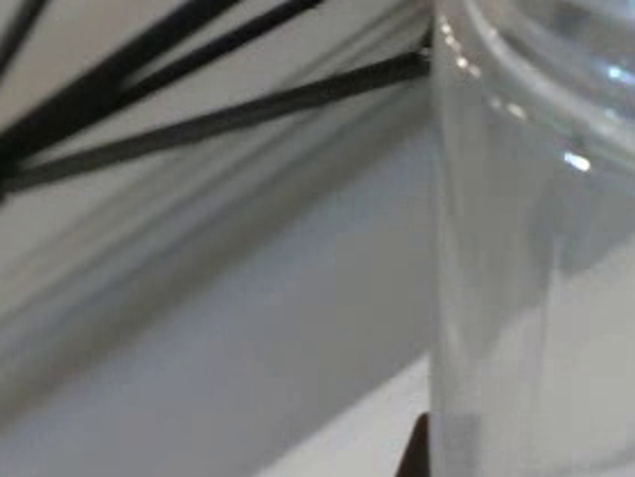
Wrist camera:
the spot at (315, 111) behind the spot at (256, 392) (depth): 6.4 in
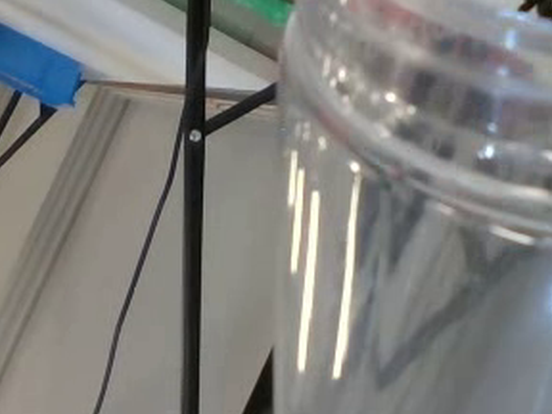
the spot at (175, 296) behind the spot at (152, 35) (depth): 35.3 in
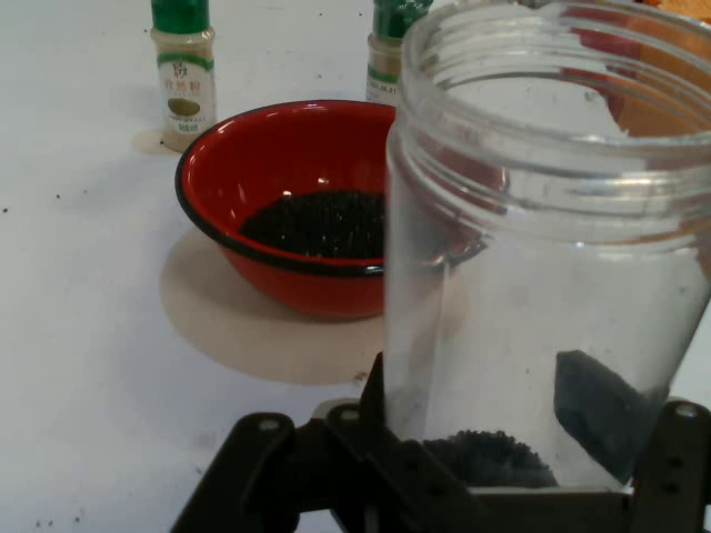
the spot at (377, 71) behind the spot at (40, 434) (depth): 6.2 in
